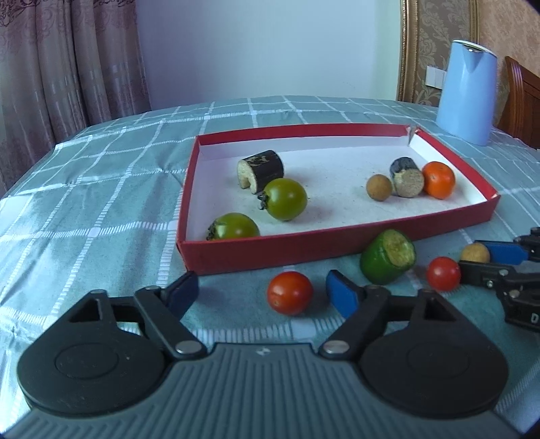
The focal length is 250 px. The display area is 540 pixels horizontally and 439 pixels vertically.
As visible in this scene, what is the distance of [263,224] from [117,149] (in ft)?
1.049

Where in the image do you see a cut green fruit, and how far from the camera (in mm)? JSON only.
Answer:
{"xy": [388, 257], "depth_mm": 143}

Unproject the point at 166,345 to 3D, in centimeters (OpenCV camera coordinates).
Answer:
(-2.7, 3.7, 6.0)

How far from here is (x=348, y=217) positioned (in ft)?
0.696

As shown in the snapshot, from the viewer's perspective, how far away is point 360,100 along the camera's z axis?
593 millimetres

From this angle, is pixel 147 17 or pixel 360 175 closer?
pixel 360 175

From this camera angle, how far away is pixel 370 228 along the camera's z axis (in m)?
0.157

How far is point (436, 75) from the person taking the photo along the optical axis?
2.499 feet

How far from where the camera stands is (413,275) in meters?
0.159

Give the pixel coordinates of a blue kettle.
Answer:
(467, 91)

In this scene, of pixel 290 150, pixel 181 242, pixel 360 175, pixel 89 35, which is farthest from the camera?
pixel 89 35

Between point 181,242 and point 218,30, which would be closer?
point 181,242

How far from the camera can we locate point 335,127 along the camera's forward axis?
313 millimetres

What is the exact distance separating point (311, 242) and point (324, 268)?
1.02 inches

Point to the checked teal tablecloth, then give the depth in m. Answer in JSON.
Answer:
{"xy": [101, 203], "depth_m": 0.245}

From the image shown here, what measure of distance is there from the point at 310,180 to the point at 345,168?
0.175 ft

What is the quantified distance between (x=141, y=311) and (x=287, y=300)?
80 mm

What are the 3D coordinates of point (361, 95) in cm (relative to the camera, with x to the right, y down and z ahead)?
(45.8, -54.8, 100.5)

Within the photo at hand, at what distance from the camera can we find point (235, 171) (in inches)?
11.00

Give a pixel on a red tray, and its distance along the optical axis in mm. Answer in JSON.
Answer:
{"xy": [338, 245], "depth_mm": 166}

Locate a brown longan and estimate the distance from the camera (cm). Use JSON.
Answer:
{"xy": [475, 252], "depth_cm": 14.1}

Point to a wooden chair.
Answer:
(521, 101)

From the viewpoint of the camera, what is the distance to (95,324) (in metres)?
0.061
